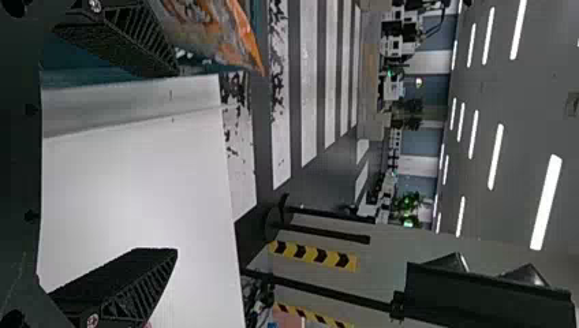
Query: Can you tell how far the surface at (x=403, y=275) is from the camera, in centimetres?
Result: 232.0 cm
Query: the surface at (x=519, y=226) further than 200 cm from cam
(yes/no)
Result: yes
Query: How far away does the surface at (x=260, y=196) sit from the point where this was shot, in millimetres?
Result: 2481 mm
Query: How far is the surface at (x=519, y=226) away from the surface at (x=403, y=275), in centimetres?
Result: 299.4 cm
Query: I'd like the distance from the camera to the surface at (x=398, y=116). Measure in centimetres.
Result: 1415.9 cm
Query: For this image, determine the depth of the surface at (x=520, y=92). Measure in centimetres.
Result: 462.2 cm
